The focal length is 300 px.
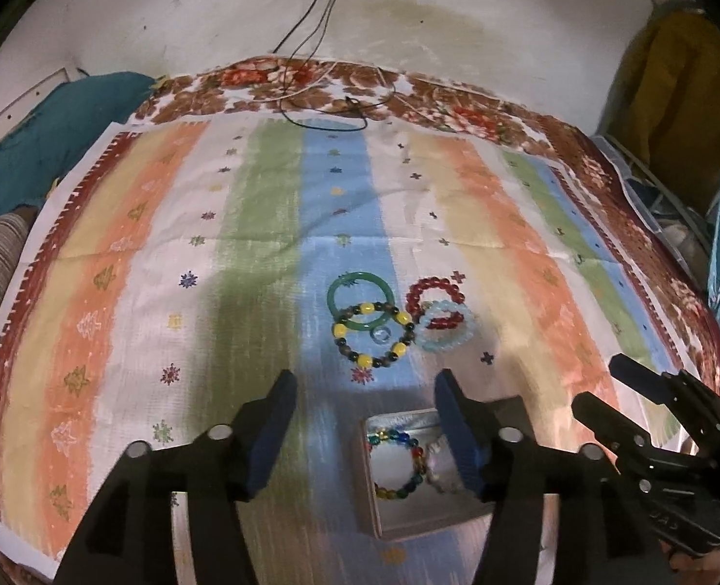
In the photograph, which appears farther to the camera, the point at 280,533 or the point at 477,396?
the point at 477,396

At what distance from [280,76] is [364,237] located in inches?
26.66

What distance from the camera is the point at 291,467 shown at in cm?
21.1

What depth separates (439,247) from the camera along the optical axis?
399 millimetres

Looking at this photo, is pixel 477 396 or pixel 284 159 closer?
pixel 477 396

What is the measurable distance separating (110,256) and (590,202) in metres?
1.16

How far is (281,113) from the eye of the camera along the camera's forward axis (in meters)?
0.59

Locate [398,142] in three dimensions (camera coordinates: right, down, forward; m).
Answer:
(0.081, -0.317, 0.573)

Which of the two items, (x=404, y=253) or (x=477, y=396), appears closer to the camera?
(x=477, y=396)

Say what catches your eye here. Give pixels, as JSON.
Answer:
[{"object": "multicoloured bead bracelet", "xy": [399, 463]}]

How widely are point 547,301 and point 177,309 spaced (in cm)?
48.8

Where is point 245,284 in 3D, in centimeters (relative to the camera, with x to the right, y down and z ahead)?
(-12.6, -1.0, 31.5)

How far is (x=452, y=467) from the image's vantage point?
0.23 metres

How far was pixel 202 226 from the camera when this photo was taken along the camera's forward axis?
35.3 centimetres

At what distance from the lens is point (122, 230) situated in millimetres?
325

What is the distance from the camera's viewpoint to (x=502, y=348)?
32.1cm

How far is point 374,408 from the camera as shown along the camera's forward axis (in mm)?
261

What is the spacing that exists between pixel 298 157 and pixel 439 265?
31.1 cm
